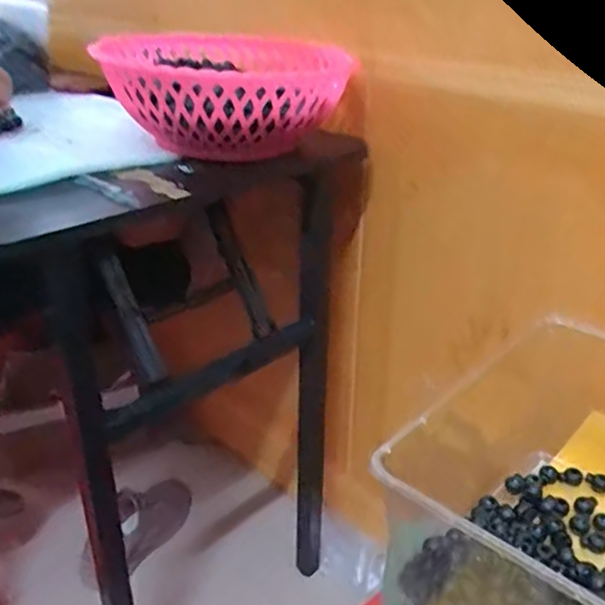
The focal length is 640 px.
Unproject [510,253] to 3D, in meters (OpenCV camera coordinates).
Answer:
(0.251, -0.059, 0.777)

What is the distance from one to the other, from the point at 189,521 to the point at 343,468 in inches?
13.83

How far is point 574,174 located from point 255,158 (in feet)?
1.171

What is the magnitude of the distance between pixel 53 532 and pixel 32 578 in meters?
0.072

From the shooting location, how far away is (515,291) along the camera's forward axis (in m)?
0.780

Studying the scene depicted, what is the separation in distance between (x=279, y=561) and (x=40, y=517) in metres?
0.402

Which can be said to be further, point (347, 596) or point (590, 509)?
point (347, 596)

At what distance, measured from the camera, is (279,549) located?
1.119 metres

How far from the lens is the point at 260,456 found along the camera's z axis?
125.3 cm

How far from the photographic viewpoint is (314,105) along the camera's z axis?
733mm

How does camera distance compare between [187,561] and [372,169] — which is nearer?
[372,169]

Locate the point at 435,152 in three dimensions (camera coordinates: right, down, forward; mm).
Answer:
(165, -186, 798)

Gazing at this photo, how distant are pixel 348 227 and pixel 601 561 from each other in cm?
52.0

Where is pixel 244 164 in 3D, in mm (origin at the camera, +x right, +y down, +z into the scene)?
(-69, -165, 774)

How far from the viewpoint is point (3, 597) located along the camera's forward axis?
37.91 inches

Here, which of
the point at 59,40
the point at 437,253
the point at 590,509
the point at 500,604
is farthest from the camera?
the point at 59,40

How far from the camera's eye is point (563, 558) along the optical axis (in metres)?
0.528

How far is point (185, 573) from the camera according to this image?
1.096 metres

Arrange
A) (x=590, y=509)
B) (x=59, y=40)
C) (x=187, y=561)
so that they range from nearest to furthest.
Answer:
(x=590, y=509) < (x=187, y=561) < (x=59, y=40)

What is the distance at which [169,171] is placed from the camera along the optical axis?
747mm

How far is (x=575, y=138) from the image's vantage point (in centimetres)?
66.9

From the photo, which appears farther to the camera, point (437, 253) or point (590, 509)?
point (437, 253)

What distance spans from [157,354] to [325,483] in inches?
16.94
